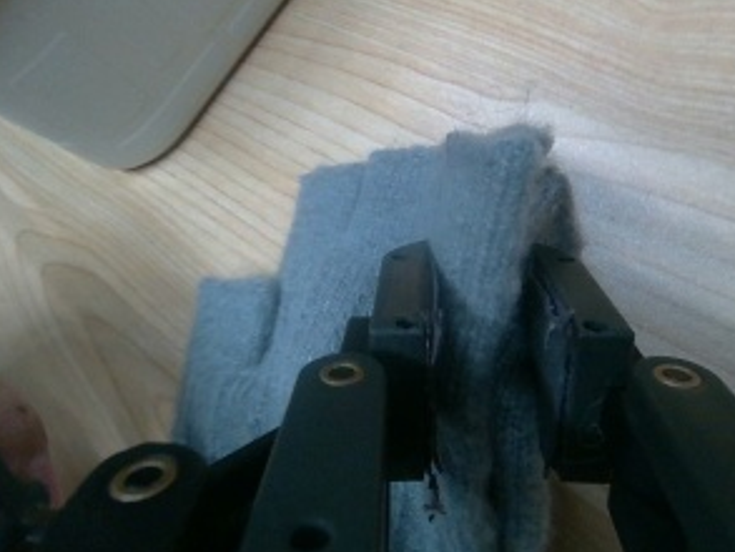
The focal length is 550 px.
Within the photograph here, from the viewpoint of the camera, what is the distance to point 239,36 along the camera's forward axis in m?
0.201

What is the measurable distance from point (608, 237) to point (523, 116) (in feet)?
0.141

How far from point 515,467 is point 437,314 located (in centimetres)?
2.8

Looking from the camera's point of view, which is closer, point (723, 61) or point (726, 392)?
point (726, 392)

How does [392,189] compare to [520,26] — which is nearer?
[392,189]

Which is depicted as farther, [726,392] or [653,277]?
[653,277]

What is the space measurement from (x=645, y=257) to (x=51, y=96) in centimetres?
17.7

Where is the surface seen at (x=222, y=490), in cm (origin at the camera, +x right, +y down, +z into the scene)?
(-1.6, 2.4, 6.4)

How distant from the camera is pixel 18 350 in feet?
0.688

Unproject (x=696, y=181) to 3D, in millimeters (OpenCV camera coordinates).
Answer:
(75, -21, 117)

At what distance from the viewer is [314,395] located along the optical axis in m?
0.067

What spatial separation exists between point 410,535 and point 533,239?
55 millimetres

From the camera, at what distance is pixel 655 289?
0.113 m

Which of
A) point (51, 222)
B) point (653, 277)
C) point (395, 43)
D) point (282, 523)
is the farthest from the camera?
point (51, 222)

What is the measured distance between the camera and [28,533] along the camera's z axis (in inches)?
3.19

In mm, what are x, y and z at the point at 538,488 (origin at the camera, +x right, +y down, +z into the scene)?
(27, 34, 85)

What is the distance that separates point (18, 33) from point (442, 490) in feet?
0.536

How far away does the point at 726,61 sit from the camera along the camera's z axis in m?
0.123

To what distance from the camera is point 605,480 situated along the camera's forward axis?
77mm

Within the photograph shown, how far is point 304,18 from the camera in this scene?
0.664 feet

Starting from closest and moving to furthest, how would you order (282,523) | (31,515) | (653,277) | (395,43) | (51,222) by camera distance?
(282,523)
(31,515)
(653,277)
(395,43)
(51,222)

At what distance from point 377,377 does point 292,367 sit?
6.2cm

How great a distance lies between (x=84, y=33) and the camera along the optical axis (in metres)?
0.167
